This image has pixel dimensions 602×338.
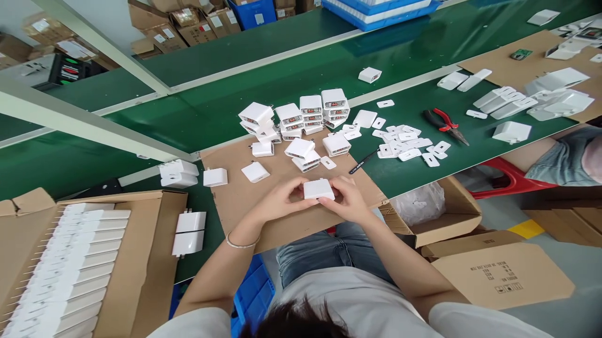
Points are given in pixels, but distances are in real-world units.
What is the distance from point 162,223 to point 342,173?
1.372 feet

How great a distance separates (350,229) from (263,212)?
1.084 ft

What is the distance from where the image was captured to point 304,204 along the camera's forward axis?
0.248 meters

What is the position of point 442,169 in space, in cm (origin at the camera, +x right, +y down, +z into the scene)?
(33.9, -0.4, 36.0)

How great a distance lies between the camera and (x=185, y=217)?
1.111ft

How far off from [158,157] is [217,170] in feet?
0.472

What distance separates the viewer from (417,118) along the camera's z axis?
42.2cm

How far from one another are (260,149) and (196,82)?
1.761 ft

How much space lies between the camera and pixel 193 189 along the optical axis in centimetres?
40.3

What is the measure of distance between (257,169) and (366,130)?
0.335m

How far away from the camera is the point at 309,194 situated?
0.258 metres

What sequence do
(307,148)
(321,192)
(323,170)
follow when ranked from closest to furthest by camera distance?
(321,192) → (307,148) → (323,170)

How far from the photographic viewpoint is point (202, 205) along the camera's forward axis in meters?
0.375

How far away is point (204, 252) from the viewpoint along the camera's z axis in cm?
32.6

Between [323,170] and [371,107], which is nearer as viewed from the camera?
[323,170]

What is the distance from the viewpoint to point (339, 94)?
1.115ft

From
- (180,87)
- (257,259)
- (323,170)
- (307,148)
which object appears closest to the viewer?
(307,148)

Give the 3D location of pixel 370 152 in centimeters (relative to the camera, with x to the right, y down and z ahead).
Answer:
(17.6, -6.3, 38.8)

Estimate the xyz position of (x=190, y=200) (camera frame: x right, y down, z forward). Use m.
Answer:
(-0.302, 0.108, 0.392)

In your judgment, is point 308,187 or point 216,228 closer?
point 308,187

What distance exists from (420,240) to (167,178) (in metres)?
0.982

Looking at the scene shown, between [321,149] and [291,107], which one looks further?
[321,149]

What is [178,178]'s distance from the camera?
1.173 feet
